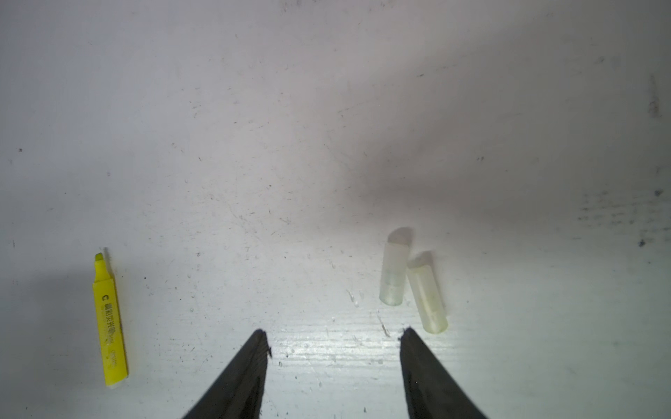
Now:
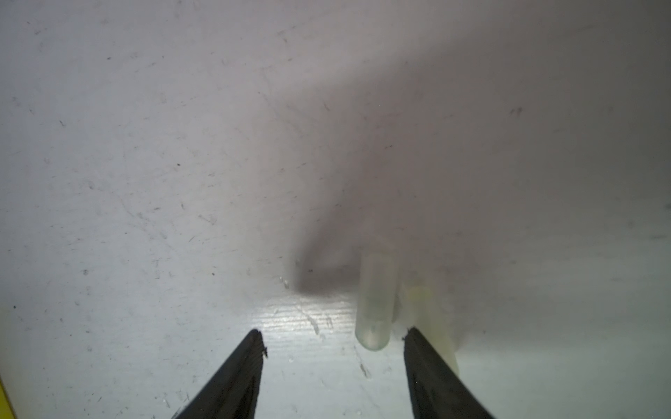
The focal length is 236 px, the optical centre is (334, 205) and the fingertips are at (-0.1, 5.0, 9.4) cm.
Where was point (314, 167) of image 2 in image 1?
[355, 189]
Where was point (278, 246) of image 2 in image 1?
[329, 239]
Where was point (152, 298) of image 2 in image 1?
[241, 273]
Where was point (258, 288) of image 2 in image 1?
[314, 268]
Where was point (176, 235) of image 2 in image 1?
[263, 231]
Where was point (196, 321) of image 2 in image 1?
[269, 290]
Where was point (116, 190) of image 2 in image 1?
[227, 200]
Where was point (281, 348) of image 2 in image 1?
[327, 311]
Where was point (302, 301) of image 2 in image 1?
[343, 277]
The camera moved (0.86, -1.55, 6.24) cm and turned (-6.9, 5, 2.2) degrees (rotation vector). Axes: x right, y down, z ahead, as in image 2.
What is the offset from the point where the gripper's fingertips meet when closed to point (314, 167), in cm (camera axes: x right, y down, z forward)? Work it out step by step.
Match in image 1: (355, 189)
Lens distortion: small
Corrected for the turn = (355, 189) rotated by (6.9, -5, -2.2) degrees = (333, 160)
Shift in x = 333 - 314 = 19 px
Pixels from centre = 333 - 334 = -1 px
Depth = (focal length * move right - pixels from centre * move ahead) / shift = (236 * 0.86 - (-1) * 6.24) / 19 = (202.96 - (-6.24)) / 19 = 209.2 / 19 = 11.0 cm
Right of the camera = (x - centre x) * depth / focal length = (314 - 334) * 11.0 / 236 = -0.9 cm
Down from the camera = (y - centre y) * depth / focal length = (167 - 205) * 11.0 / 236 = -1.8 cm
From the fingertips = (right, down, depth) - fingertips = (-0.9, -1.8, 11.0) - (-0.1, 5.0, 9.4) = (-0.8, -6.8, 1.6) cm
Is that point where the fingertips would close? no
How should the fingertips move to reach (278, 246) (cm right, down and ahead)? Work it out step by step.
Match in image 1: (329, 239)
Lens distortion: small
Corrected for the turn = (329, 239) rotated by (6.9, -5, -2.2) degrees = (309, 211)
Shift in y = 211 - 246 = -35 px
Pixels from centre = 211 - 205 = 6 px
Depth = (focal length * move down - pixels from centre * move ahead) / shift = (236 * (-1.55) - 6 * 6.24) / (-35) = (-365.8 - 37.44) / (-35) = -403.24 / (-35) = 11.5 cm
Right of the camera: about -2.8 cm
Down from the camera: about 1.8 cm
From the fingertips = (right, down, depth) - fingertips = (-2.8, 1.8, 11.5) - (-0.1, 5.0, 9.4) = (-2.7, -3.2, 2.1) cm
Is that point where the fingertips would close? no
